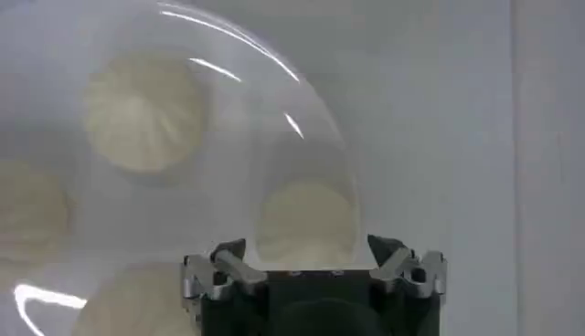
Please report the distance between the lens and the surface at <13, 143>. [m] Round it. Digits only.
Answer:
0.19
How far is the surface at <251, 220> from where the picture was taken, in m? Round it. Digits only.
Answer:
0.24
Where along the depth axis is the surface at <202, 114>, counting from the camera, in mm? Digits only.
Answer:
228
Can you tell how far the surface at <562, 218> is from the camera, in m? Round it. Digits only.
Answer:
0.34
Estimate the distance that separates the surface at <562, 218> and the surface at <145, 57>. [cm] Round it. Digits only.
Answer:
46
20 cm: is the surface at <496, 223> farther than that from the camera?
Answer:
Yes
